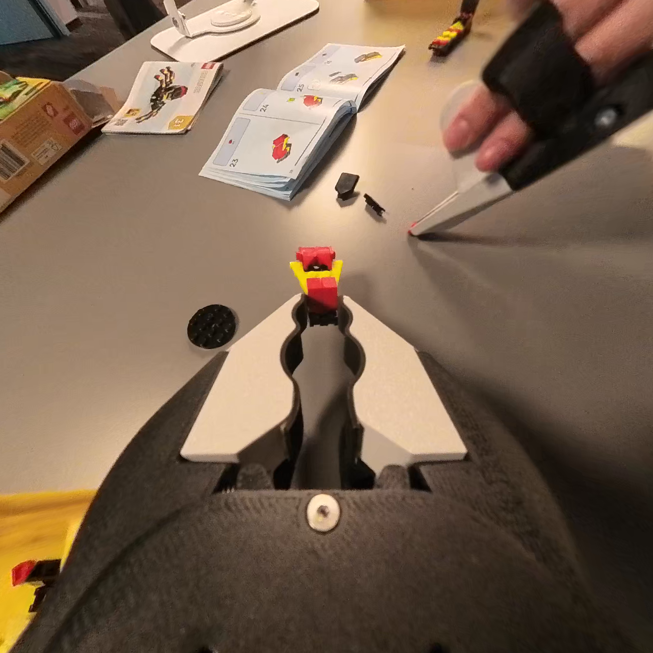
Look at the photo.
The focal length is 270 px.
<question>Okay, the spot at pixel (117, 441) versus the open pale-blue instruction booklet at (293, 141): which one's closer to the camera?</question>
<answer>the spot at pixel (117, 441)</answer>
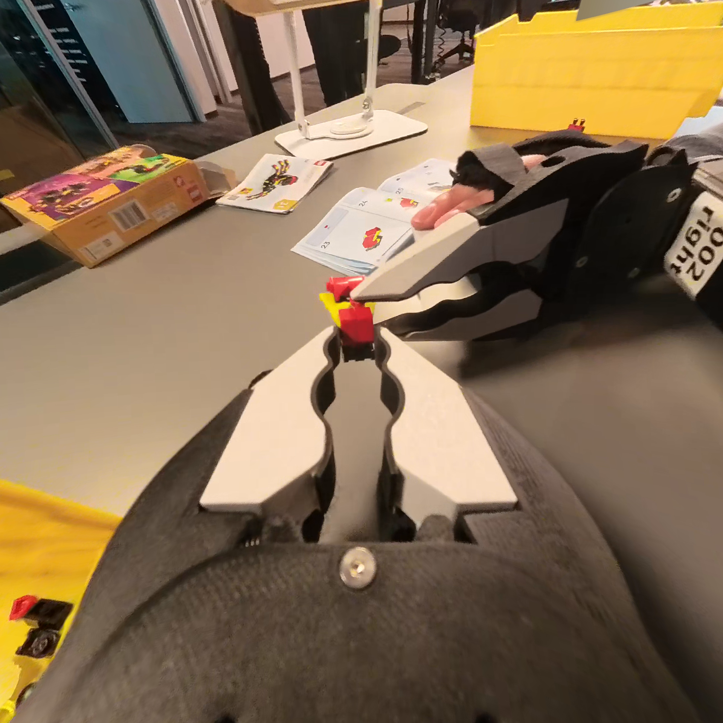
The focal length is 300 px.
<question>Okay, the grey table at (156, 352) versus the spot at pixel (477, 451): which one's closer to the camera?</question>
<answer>the spot at pixel (477, 451)</answer>
